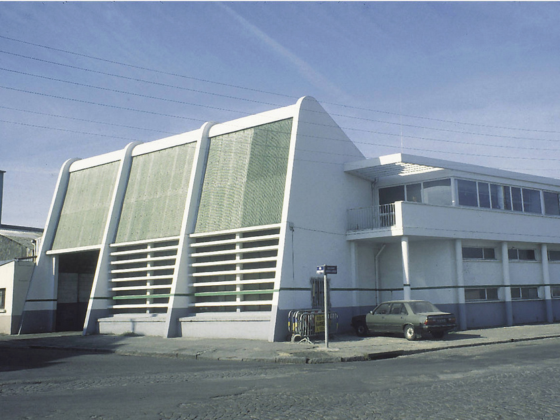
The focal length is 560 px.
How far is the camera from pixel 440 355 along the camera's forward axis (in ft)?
52.3

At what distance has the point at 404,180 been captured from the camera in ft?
89.6

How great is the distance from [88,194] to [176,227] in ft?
27.7

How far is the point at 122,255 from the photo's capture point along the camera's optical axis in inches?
1121

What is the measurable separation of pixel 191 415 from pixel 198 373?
5.03 metres

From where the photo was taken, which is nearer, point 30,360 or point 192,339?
point 30,360

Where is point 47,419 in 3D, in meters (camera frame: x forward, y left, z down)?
(8.19, 3.38, 3.05)

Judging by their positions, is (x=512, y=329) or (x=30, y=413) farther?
(x=512, y=329)

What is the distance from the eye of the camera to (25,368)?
15.0 metres

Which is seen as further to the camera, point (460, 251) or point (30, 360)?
point (460, 251)

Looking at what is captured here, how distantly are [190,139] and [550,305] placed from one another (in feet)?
66.1

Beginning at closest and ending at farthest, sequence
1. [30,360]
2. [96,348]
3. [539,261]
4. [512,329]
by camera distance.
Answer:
[30,360], [96,348], [512,329], [539,261]

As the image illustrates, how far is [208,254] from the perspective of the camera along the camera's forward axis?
24.1m

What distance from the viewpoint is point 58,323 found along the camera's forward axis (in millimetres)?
31285

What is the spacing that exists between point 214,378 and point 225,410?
3837 mm

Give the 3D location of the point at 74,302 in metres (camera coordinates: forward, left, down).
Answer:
(32.44, 11.85, 5.32)

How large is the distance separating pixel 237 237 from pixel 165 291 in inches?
228

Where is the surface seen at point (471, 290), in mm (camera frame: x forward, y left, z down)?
(26072, -8951, 3771)

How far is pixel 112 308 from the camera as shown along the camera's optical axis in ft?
91.2

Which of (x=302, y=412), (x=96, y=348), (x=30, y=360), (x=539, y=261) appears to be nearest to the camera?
(x=302, y=412)

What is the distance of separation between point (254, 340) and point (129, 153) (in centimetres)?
1362

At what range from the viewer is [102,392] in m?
10.5

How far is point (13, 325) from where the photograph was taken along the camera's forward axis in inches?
1177
